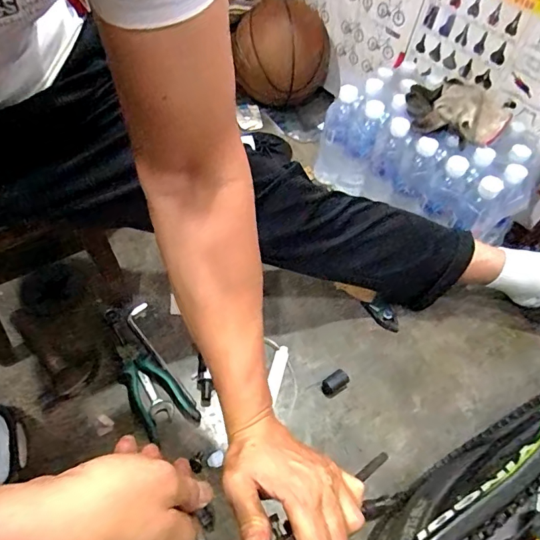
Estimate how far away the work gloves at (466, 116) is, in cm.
76.6
